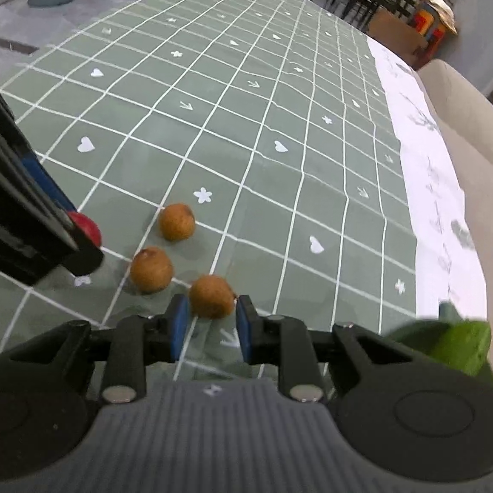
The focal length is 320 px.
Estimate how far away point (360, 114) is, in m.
0.397
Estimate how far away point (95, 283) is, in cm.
18.3
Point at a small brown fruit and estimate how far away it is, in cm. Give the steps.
Pixel: (150, 271)
Endpoints: (137, 253), (165, 287)
Size in pixels = √((165 − 137)² + (287 − 253)²) = 44 px
Physical size ≈ 2.5 cm
Distance = focal length × physical size / size in pixels = 320 × 2.5 / 44 = 18.2 cm
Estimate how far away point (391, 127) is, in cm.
41.6
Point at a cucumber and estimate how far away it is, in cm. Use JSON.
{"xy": [463, 348], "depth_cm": 12.1}
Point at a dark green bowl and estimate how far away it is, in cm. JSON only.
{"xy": [420, 336], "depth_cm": 14.5}
